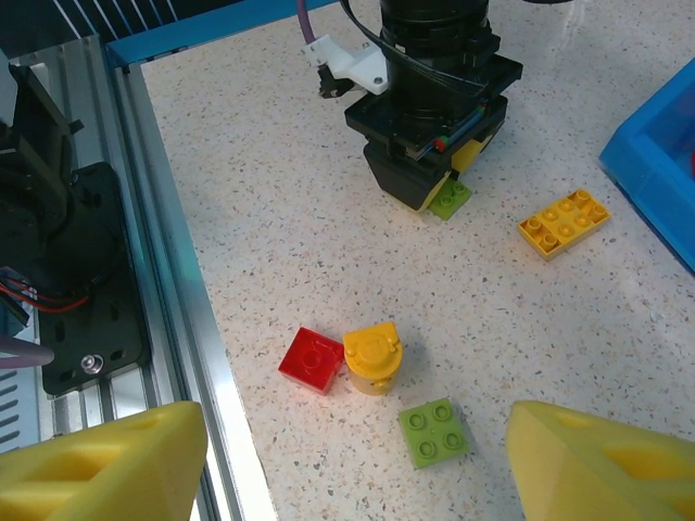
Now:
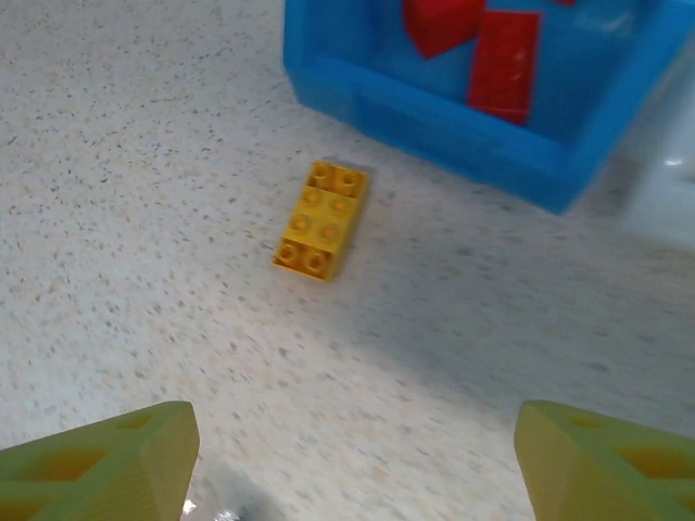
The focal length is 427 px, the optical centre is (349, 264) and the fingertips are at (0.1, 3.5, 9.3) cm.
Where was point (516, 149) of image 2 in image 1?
out of view
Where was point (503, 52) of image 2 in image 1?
out of view
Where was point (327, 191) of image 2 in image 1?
[578, 208]
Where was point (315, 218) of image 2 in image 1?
[561, 216]
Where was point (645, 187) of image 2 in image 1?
out of view
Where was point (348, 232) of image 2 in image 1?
[575, 239]
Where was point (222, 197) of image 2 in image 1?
[497, 173]
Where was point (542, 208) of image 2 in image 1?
out of view
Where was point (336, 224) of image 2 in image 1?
[573, 228]
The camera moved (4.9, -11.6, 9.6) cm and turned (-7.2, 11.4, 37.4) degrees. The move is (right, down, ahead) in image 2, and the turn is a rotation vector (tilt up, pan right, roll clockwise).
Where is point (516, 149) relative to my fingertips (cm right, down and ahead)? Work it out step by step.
Same point in image 1: out of view, so can't triangulate
Depth by eye ≈ 17.8 cm
Right of the camera = (x − centre x) × depth ÷ focal length = (516 − 349) × 17.8 ÷ 427 = 7.0 cm
Down from the camera = (y − centre y) × depth ÷ focal length = (149 − 264) × 17.8 ÷ 427 = -4.8 cm
Offset = (right, down, depth) − fingertips = (7.0, -4.8, 17.8) − (0.1, 3.5, 9.3) = (6.9, -8.3, 8.5) cm
If I closed now, would that point be between the fingertips? no
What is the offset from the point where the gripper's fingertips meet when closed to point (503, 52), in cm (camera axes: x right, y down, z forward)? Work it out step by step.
Same point in image 1: out of view, so can't triangulate
Depth by eye ≈ 22.7 cm
Right of the camera ≈ 8.3 cm
Down from the camera ≈ -11.4 cm
Offset = (right, down, depth) − fingertips = (8.3, -11.4, 22.7) − (0.1, 3.5, 9.3) = (8.2, -14.9, 13.4) cm
If I closed now, would that point be between the fingertips? no
